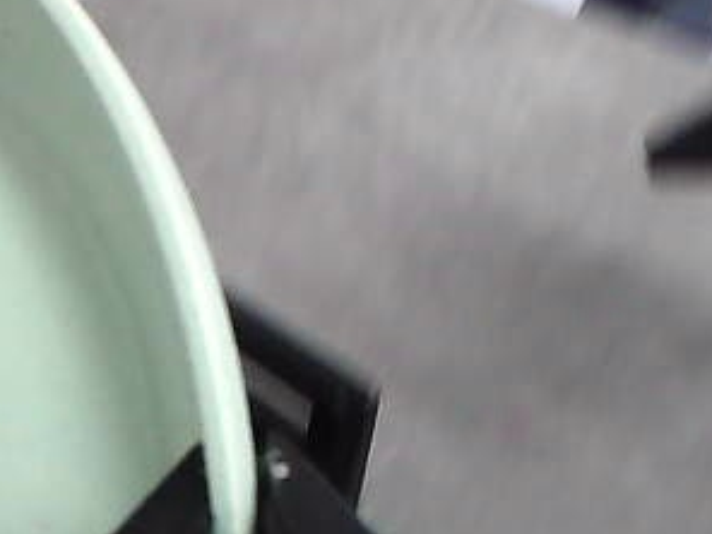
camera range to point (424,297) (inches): 24.8
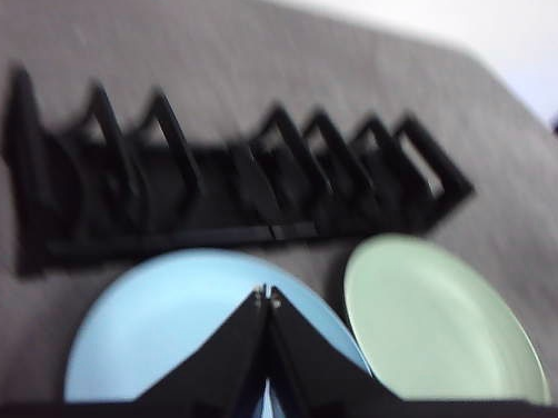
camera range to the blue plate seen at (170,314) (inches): 13.5
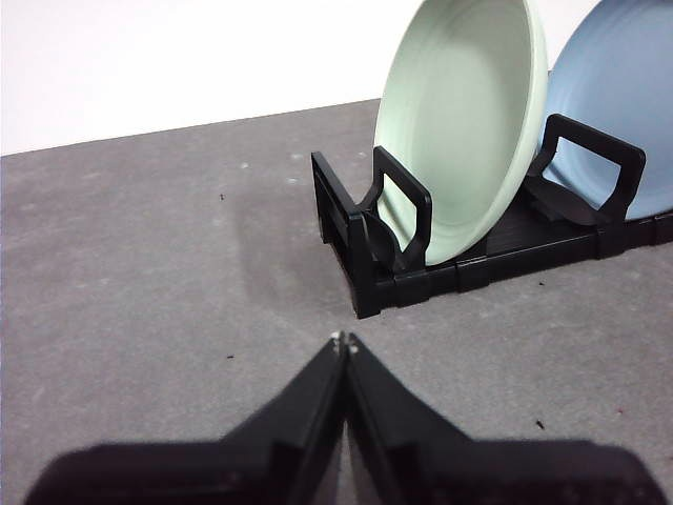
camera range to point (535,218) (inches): 15.8
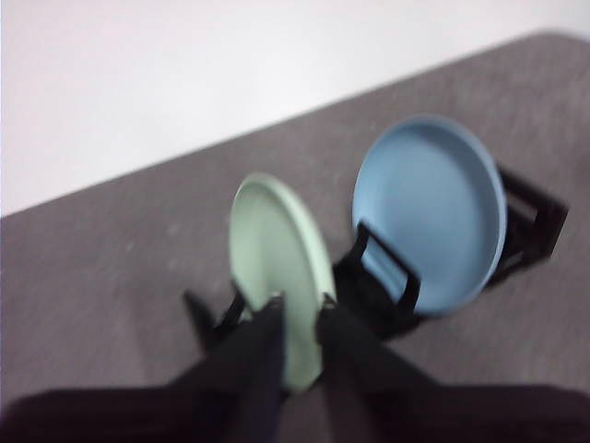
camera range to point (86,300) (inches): 21.6
